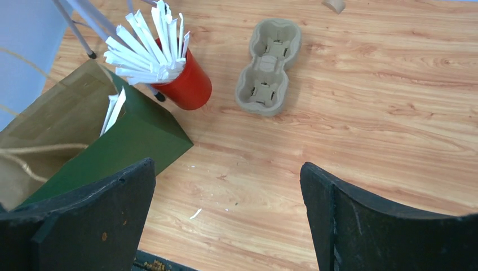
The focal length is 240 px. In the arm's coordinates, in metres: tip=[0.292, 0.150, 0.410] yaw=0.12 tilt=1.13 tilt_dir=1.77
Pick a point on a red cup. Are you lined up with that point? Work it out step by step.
Red cup: pixel (188, 90)
Going straight down, the gripper lands at: (266, 186)
Gap right in the image ≈ -0.151 m
Gap up in the image ≈ 0.193 m
Image right, in the arm's axes = (cos(yaw), sin(yaw)) = (cos(0.12), sin(0.12)) = (0.993, 0.120)
Image up, in the arm's axes = (-sin(yaw), cos(yaw)) = (-0.120, 0.993)
Move = gap right * image right + gap up * image up = -0.151 * (0.993, 0.120) + 0.193 * (-0.120, 0.993) = (-0.173, 0.174) m
Target = tip + move = (0.292, 0.150) + (-0.173, 0.174) = (0.119, 0.324) m
Length of the move = sqrt((-0.173)^2 + 0.174^2) = 0.245 m
Lined up (within 0.02 m)? 0.245 >= 0.02, so no
